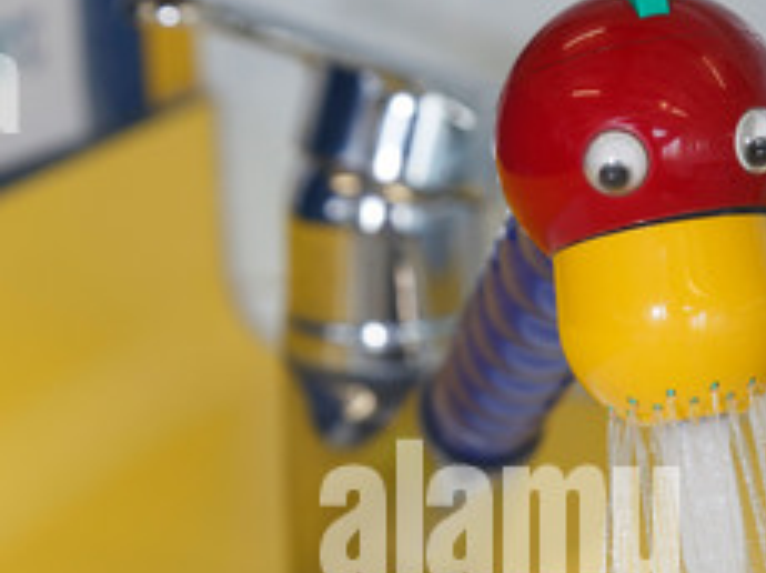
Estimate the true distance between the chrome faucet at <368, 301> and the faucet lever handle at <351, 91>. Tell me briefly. That's roughly 4.6 cm.
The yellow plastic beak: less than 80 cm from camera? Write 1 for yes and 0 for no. 1
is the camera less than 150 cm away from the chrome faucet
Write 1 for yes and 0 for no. 1
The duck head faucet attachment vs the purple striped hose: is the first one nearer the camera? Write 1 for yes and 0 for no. 1
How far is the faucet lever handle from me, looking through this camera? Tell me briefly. It's 78.5 cm away.
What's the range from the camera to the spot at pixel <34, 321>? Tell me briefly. It's about 90.3 cm away.
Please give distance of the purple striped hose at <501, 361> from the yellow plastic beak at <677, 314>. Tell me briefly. 10.0 cm
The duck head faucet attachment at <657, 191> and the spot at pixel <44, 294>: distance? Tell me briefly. The distance is about 32.9 cm.
